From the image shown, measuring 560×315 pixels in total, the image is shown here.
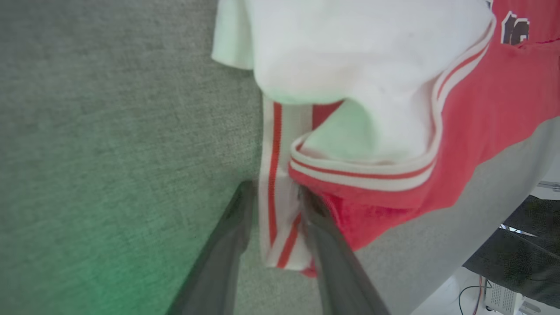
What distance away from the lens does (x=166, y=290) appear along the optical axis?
0.081 metres

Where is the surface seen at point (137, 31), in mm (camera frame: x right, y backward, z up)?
(-44, -63, 41)

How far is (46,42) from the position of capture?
0.175ft

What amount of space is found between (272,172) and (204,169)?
27 millimetres

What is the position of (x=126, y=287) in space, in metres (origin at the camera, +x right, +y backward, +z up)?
(-0.055, -0.074, -0.043)

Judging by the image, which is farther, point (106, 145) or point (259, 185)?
point (259, 185)

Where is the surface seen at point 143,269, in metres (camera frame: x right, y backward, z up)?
(-0.049, -0.076, -0.037)

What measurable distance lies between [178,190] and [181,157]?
0.012 metres

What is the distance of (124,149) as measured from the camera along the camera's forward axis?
2.62 inches

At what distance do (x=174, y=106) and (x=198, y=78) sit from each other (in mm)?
13

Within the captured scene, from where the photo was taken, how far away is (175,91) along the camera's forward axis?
7.0 centimetres

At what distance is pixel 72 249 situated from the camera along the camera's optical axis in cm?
6.4

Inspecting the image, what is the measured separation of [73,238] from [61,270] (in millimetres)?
11

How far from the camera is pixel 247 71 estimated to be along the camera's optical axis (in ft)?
0.266

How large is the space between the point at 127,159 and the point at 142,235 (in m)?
0.027

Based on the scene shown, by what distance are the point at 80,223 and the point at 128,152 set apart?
27 millimetres

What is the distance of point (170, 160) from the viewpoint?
73mm

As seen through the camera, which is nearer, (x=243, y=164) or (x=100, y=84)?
(x=100, y=84)

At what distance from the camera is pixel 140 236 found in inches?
2.88

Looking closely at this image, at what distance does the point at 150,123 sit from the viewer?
2.70 inches
